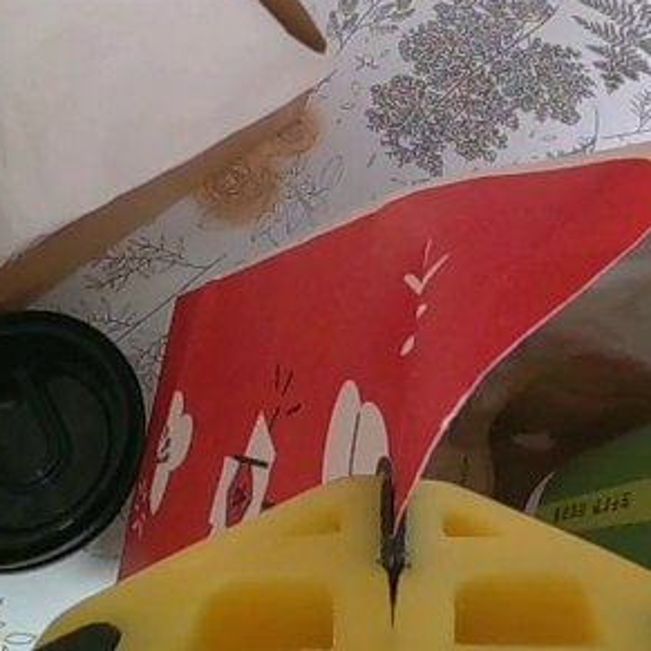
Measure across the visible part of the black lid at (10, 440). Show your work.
Actual span: about 9.0 cm
Endpoints: (10, 314), (10, 569)
Span in pixels = 569 - 314 = 255 px
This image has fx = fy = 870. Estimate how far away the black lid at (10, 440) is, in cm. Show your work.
Depth = focal length * actual span / span in pixels = 870 * 9.0 / 255 = 30.7 cm
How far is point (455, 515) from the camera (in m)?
0.082
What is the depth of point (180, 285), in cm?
38.2
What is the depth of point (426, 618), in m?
0.065
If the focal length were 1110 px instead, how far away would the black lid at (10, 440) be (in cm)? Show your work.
Depth = focal length * actual span / span in pixels = 1110 * 9.0 / 255 = 39.2 cm
